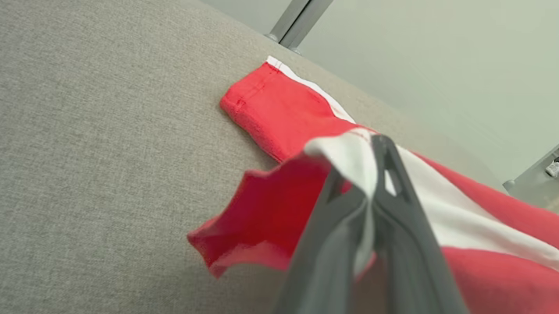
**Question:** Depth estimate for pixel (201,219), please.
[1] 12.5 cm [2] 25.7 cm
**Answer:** 2

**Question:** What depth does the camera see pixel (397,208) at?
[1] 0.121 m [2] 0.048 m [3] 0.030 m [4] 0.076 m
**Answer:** 4

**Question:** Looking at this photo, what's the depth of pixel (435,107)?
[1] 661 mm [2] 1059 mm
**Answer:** 2

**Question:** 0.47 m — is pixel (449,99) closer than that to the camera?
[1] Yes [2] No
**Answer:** 2

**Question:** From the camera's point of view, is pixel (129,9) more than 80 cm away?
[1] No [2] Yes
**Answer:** 1

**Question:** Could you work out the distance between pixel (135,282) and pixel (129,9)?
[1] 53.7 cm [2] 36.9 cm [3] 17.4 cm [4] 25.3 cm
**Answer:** 4

